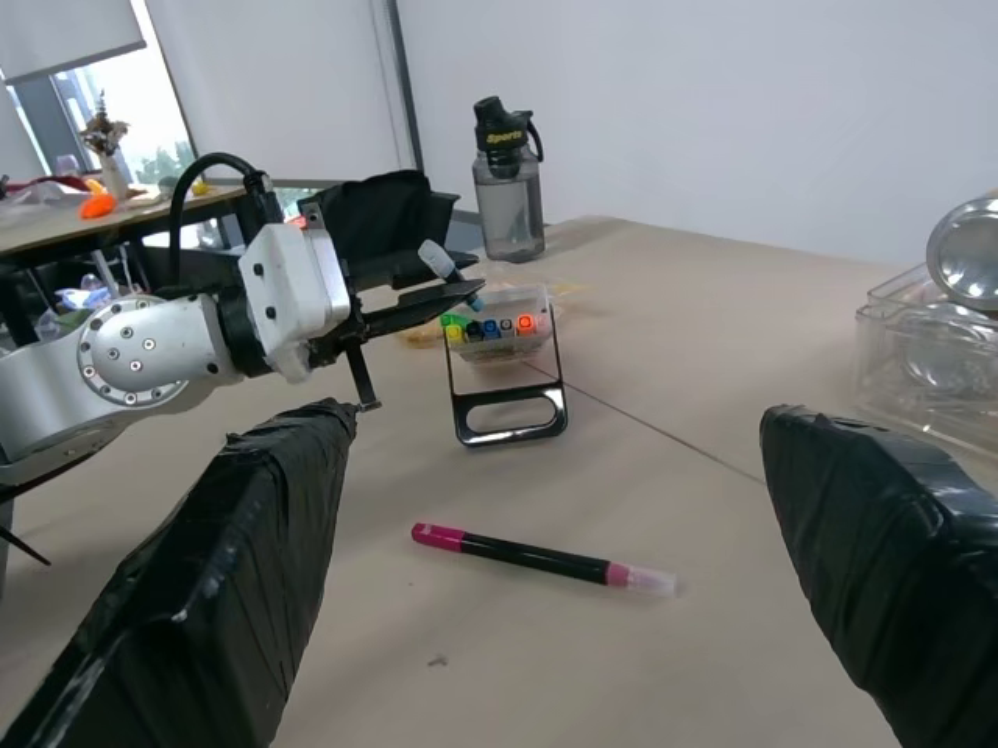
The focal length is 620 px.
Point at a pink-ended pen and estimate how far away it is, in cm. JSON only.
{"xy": [604, 572], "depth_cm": 29.0}
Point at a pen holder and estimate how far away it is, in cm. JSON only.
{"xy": [510, 331], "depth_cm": 40.5}
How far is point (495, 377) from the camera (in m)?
0.468
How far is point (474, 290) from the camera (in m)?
0.346
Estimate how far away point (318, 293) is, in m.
0.265
